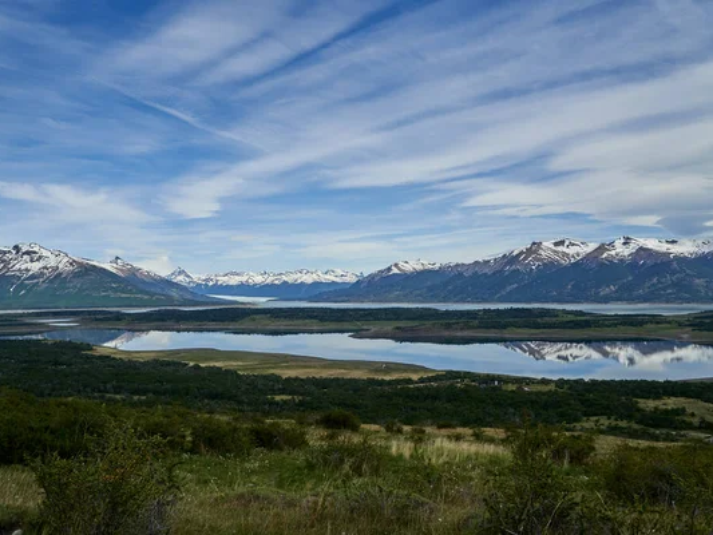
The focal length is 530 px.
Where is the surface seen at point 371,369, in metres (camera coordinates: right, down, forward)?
(2.20, 15.40, 78.68)

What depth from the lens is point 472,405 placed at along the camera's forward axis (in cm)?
4891

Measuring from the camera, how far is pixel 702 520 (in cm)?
585

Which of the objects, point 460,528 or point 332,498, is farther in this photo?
point 332,498

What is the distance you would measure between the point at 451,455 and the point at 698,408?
150 feet

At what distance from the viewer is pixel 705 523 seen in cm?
564

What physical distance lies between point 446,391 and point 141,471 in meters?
52.2

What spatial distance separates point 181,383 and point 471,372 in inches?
1600

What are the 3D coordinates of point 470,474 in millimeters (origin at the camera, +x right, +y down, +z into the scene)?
(2365, 4310, 10935)

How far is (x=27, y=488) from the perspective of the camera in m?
8.87

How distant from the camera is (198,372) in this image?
7134cm

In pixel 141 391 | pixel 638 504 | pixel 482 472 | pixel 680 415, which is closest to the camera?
pixel 638 504

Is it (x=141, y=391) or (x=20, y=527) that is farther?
(x=141, y=391)

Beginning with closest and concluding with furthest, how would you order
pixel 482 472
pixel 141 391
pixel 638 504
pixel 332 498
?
pixel 638 504 < pixel 332 498 < pixel 482 472 < pixel 141 391

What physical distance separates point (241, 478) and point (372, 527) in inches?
218

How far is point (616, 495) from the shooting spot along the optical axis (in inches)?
382

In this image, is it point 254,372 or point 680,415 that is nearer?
point 680,415

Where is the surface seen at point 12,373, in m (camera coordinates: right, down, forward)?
(-44.10, 13.70, 67.19)

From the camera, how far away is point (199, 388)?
187 ft

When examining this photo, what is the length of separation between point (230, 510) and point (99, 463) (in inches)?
108

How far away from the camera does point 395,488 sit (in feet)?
26.1

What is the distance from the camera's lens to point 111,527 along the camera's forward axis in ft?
17.7

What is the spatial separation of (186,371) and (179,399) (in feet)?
82.1
